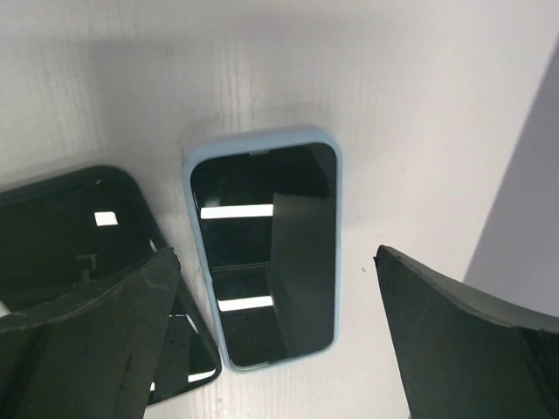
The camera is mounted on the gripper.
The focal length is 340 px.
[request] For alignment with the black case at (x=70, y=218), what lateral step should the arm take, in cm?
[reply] Left by 8.9 centimeters.
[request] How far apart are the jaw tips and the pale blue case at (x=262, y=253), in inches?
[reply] 1.3 inches.
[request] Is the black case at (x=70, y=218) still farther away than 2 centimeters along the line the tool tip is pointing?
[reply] Nope.
